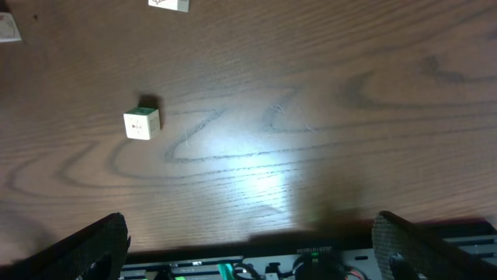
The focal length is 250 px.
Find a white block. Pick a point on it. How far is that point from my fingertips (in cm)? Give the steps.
Where the fingertips would meet: at (245, 231), depth ≈ 9.5 cm
White block: at (142, 120), depth ≈ 28.8 cm
Forward = object depth - fingertip depth = 28.8 - 9.5 = 19.3 cm
Right of the fingertips ≈ -11.9 cm
Down from the fingertips ≈ -5.5 cm
Straight-line distance = √(forward² + right² + down²) = √(19.3² + (-11.9)² + (-5.5)²) = 23.3 cm
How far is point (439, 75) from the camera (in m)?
0.243
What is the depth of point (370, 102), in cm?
26.4
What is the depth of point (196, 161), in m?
0.332
